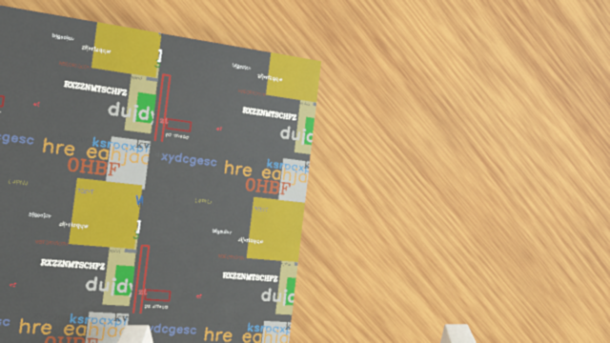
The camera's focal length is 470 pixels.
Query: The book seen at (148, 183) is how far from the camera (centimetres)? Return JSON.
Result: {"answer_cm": 19.3}
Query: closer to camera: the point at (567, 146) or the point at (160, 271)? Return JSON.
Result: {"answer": "point at (160, 271)"}
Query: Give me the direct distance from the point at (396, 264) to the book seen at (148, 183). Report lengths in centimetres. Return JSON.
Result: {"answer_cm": 12.0}
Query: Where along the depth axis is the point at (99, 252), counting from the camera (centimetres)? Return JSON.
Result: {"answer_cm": 18.9}
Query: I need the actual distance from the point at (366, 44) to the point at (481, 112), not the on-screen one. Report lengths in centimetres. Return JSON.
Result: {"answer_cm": 6.8}
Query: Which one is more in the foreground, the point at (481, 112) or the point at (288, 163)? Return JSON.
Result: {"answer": "point at (288, 163)"}
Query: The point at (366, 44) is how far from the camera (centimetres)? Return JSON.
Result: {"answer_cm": 22.4}
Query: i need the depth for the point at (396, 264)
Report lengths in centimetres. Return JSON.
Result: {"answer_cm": 22.7}
